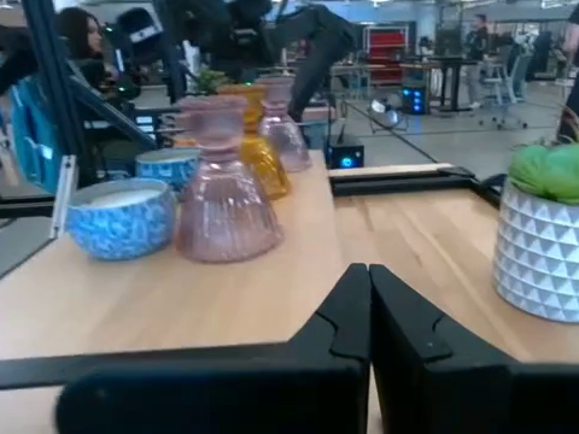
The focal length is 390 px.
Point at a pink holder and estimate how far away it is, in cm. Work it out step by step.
Location: (221, 181)
Edges: (229, 95), (229, 262)
Size in the image = 262 - 95 = 167 px
Physical size ~ 9.5 cm
Depth = focal length * physical size / size in the image = 390 * 9.5 / 167 = 22.2 cm
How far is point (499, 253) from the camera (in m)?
0.425
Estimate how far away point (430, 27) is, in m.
4.881
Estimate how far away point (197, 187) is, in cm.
23.4
